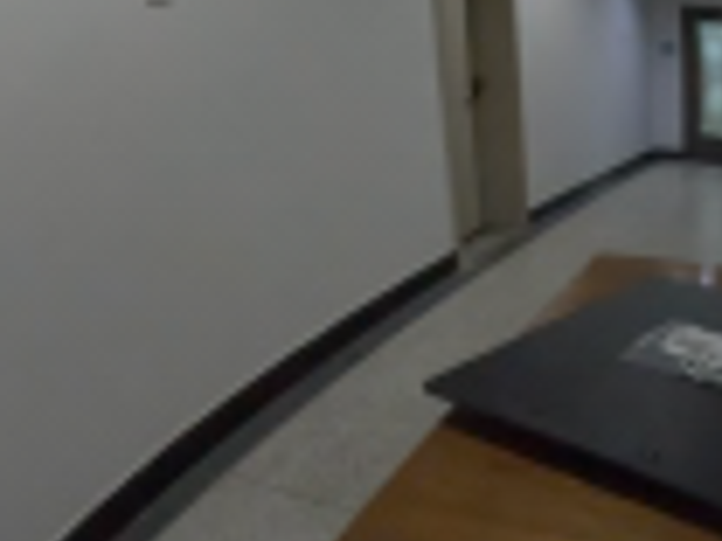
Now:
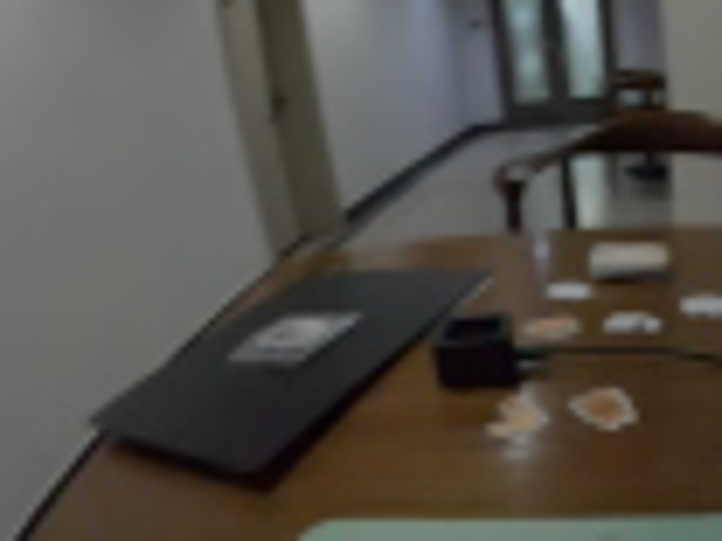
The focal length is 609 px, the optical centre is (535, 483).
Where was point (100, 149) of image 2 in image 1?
[301, 91]
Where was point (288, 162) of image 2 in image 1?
[479, 151]
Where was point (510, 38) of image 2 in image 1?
[700, 68]
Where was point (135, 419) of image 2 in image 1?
[527, 407]
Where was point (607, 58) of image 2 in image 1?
out of view
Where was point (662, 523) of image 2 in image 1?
out of view
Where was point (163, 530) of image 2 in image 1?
out of view
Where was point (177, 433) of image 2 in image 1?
[613, 442]
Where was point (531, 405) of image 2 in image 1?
out of view
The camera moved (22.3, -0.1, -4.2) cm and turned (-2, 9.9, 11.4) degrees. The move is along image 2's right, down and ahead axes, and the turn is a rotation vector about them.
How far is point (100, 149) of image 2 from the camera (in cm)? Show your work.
In image 1: (301, 91)
Lens distortion: too large to triangulate
Depth ≈ 147.4 cm
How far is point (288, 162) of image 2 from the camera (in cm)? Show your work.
In image 1: (479, 151)
Lens distortion: too large to triangulate
Depth ≈ 311.2 cm
